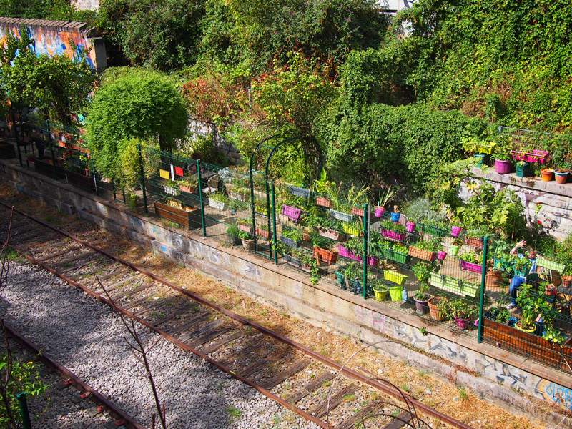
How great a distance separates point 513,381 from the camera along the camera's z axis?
6.92m

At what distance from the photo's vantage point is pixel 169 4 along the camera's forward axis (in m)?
20.2

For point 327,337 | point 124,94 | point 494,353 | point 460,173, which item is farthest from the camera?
point 124,94

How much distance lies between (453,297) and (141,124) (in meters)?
7.87

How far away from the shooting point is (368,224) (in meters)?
8.31

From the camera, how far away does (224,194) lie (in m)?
11.6

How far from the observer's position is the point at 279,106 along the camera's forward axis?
39.0ft

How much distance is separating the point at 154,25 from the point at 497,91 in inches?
513

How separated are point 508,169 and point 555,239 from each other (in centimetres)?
160

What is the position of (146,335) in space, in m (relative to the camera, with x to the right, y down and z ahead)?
(-2.35, 2.04, 9.08)

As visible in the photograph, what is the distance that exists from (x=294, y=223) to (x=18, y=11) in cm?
2360

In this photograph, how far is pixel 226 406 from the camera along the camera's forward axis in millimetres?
7332

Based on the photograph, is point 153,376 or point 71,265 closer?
point 153,376

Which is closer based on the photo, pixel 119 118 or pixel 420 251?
pixel 420 251

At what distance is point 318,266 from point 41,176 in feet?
32.6

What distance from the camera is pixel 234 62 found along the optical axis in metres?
18.9

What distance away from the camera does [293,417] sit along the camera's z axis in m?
7.06

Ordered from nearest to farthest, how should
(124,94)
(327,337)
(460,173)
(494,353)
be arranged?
(494,353) → (327,337) → (460,173) → (124,94)

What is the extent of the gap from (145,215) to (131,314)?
132 inches

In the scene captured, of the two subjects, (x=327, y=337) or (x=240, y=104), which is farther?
(x=240, y=104)

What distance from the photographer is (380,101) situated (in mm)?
14234

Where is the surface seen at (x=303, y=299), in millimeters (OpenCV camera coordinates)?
(303, 1467, 9336)

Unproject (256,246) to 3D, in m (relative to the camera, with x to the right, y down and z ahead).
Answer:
(-0.57, 0.61, 10.35)
